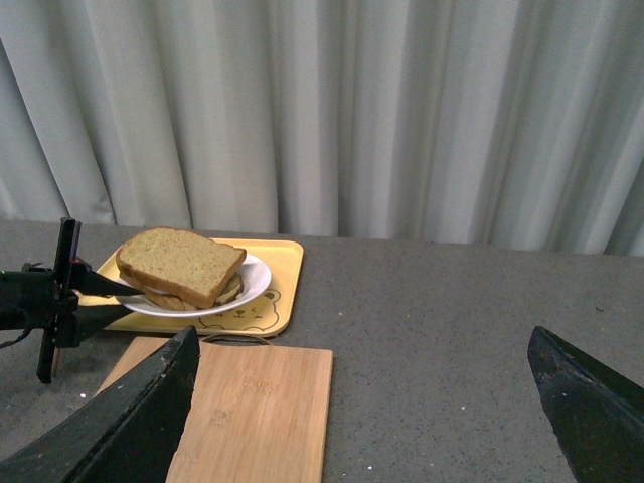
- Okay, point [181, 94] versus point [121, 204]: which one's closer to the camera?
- point [181, 94]
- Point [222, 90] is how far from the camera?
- 23.8 inches
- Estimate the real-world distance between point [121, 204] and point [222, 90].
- 12.4 inches
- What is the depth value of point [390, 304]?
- 22.2 inches
